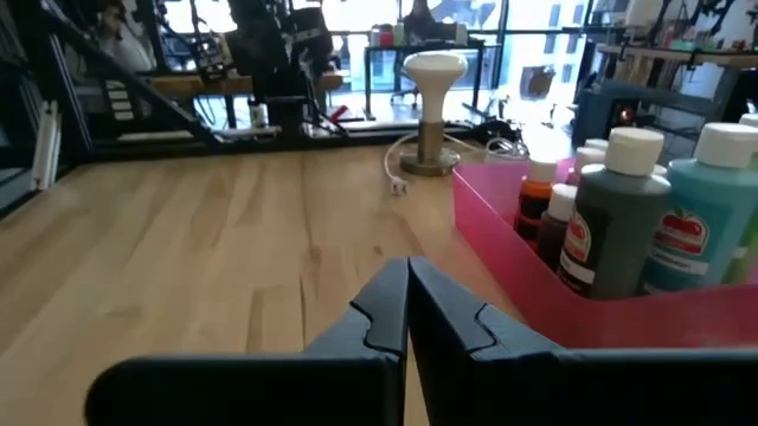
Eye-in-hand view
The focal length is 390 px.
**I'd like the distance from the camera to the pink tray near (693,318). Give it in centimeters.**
26.1

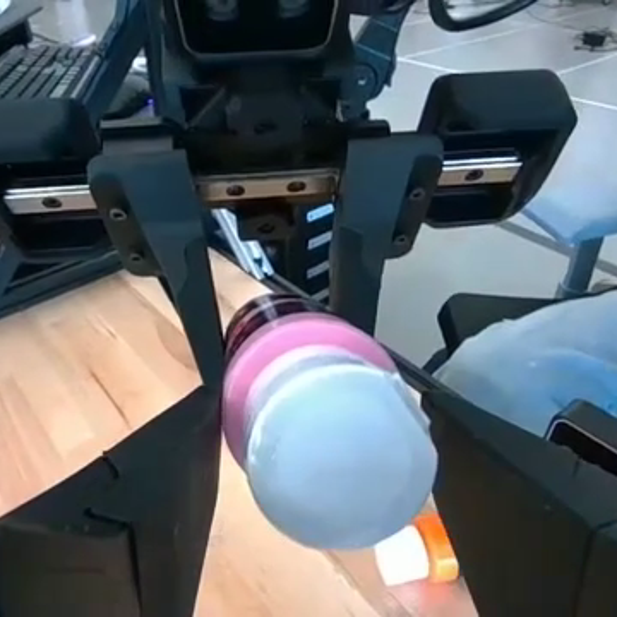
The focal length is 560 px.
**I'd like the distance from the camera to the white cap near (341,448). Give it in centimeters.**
7.8

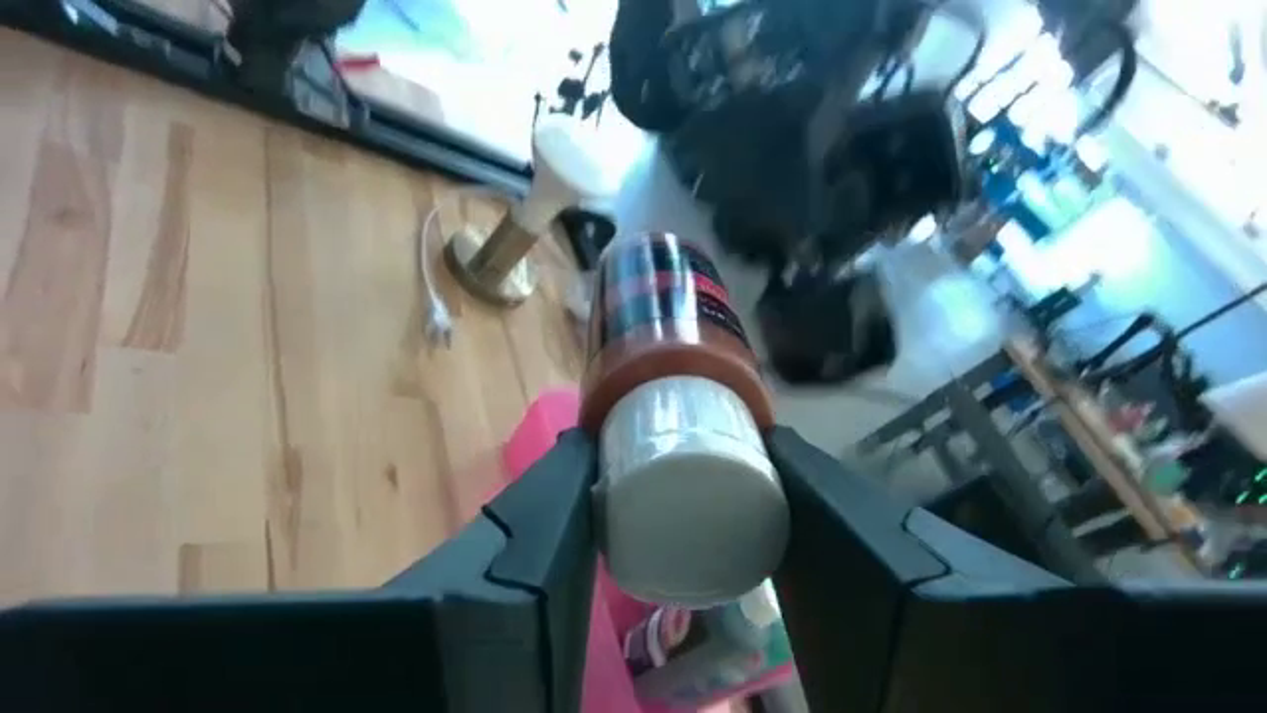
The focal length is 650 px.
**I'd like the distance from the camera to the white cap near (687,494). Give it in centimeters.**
8.6

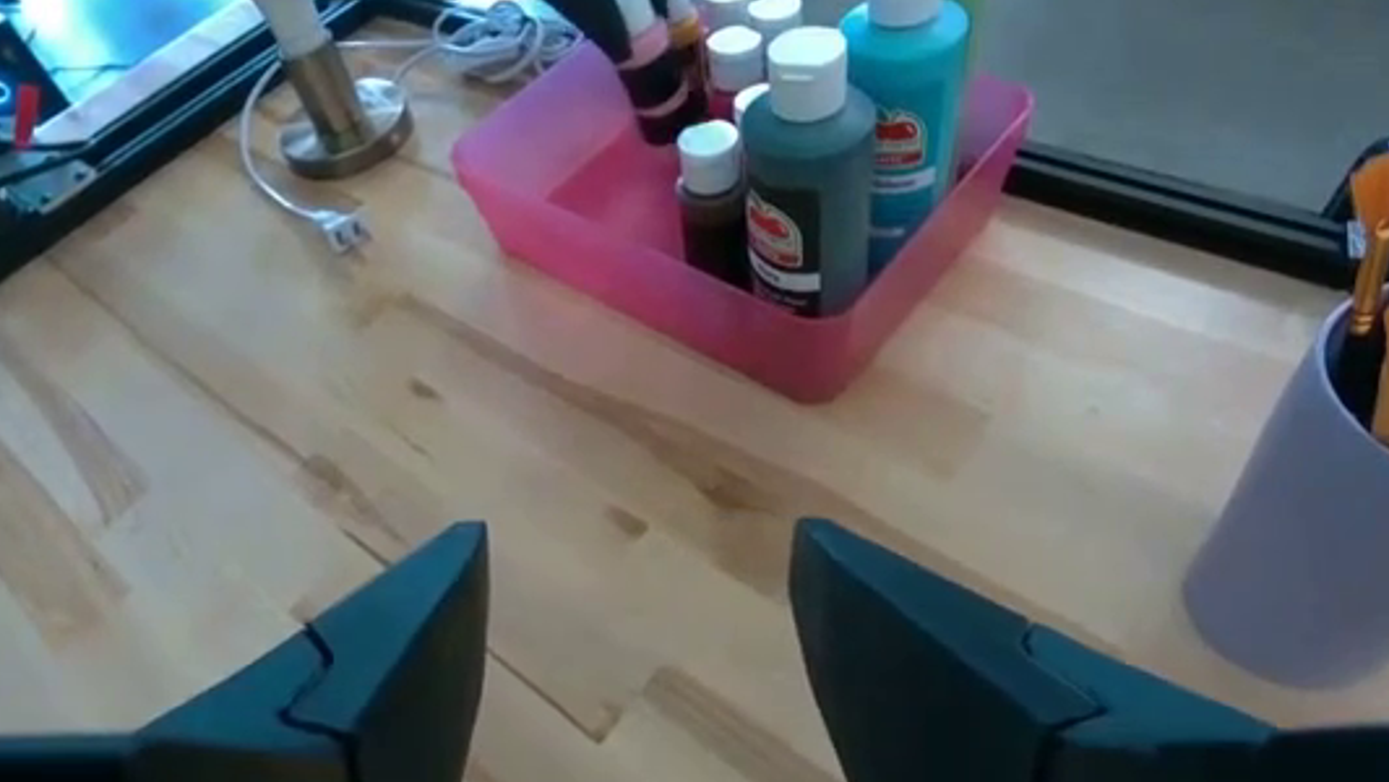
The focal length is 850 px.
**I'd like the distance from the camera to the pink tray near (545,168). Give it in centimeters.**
52.1

